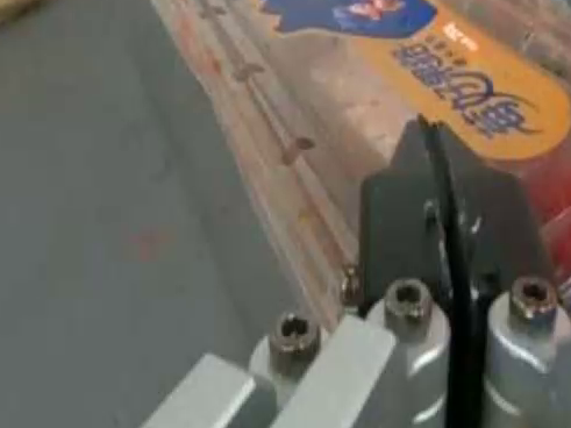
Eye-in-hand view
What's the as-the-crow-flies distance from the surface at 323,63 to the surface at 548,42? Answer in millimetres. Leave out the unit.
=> 96
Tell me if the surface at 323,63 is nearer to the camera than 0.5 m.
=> yes
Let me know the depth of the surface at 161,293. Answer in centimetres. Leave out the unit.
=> 16.8
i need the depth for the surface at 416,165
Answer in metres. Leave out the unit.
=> 0.129
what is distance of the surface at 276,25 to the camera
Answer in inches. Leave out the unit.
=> 10.0
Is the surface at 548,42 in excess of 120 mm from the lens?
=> yes
